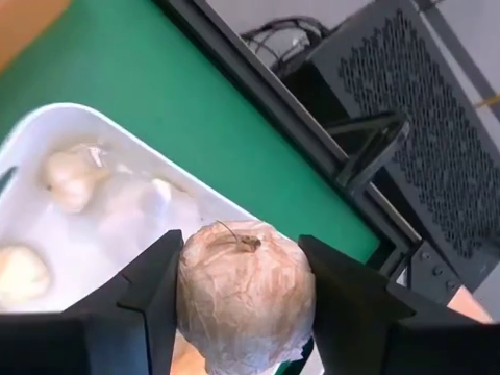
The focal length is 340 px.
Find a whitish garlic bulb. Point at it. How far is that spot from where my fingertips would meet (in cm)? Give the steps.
Where the fingertips would meet: pixel (246, 246), depth: about 10.9 cm
Whitish garlic bulb: pixel (16, 272), depth: about 18.9 cm
Forward = object depth - fingertip depth = 18.9 - 10.9 = 8.0 cm
Right of the fingertips: about -12.2 cm
Down from the fingertips: about 2.8 cm
Total distance = sqrt(forward^2 + right^2 + down^2) = sqrt(8.0^2 + (-12.2)^2 + 2.8^2) = 14.9 cm
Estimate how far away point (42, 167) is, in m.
0.18
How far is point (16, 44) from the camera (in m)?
0.19
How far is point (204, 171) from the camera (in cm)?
24.1
